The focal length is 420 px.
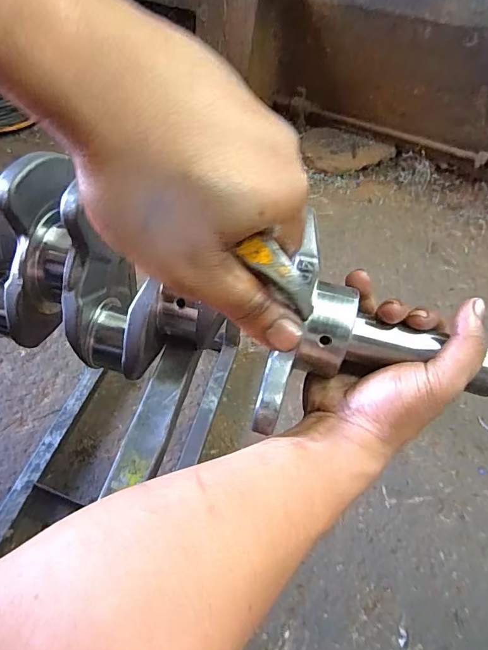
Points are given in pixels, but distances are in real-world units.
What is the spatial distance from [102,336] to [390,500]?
50.4cm

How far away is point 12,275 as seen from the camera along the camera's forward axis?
0.294 meters

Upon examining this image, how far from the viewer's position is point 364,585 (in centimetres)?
55.5

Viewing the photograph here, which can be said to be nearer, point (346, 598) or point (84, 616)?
point (84, 616)

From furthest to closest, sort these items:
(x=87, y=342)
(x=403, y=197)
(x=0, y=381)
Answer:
(x=403, y=197)
(x=0, y=381)
(x=87, y=342)

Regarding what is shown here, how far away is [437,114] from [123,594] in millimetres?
1370

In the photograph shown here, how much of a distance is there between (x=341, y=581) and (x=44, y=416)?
495mm

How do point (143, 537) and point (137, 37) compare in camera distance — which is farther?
point (143, 537)

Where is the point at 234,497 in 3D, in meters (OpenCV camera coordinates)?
(-0.008, 0.086, 0.206)

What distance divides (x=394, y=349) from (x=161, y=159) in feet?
0.716

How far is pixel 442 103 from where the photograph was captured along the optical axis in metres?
1.209

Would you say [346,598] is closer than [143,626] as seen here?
No

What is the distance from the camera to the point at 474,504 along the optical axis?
0.652 m

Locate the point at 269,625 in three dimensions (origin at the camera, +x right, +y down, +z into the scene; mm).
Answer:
(23, 363, 505)

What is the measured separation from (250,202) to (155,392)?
19.1 centimetres

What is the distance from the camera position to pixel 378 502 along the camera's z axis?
24.70 inches

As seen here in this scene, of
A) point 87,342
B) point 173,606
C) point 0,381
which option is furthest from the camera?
point 0,381

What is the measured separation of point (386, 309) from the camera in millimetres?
293

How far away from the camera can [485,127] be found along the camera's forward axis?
118.6cm

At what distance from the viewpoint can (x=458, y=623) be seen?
54.4 cm

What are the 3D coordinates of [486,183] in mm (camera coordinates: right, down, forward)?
(643, -386, 1309)

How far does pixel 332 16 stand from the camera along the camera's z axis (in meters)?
1.216

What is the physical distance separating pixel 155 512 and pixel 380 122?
1.395 metres
